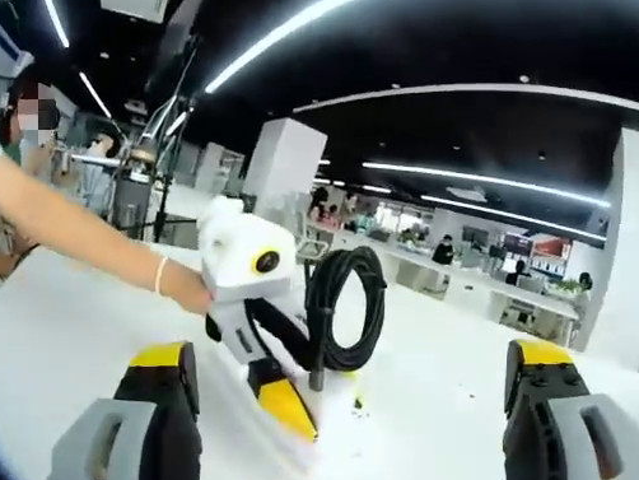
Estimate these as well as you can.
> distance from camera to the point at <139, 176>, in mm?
414 millimeters
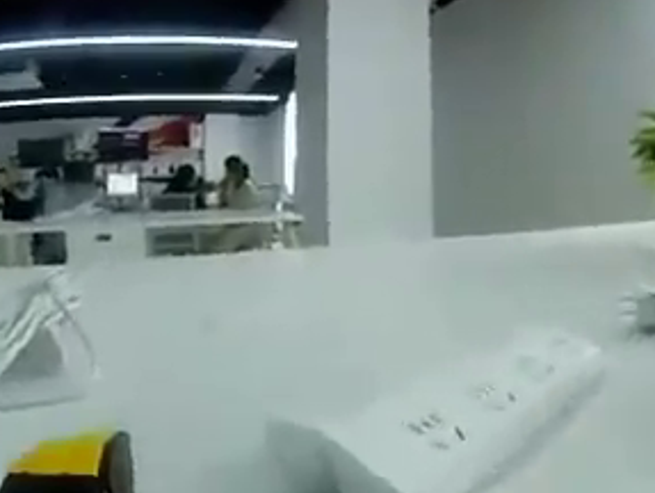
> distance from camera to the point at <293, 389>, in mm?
304 millimeters
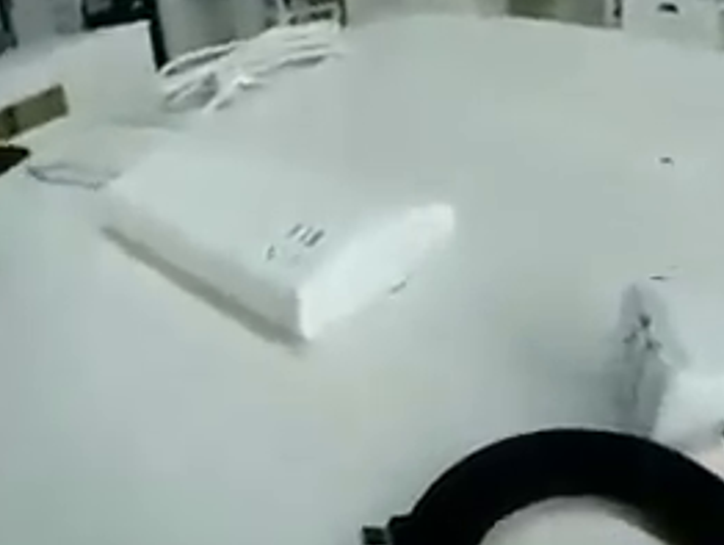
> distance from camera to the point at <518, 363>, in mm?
203 millimeters
